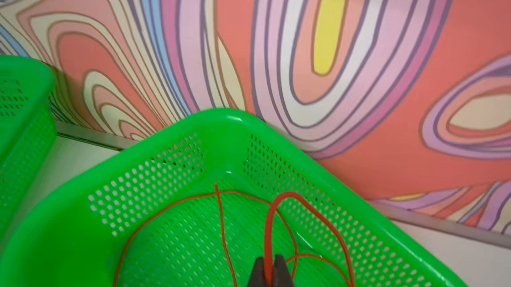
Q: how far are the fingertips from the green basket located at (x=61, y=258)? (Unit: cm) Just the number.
21.9
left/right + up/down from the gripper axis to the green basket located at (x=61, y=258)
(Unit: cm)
left 18.3 / down 9.4
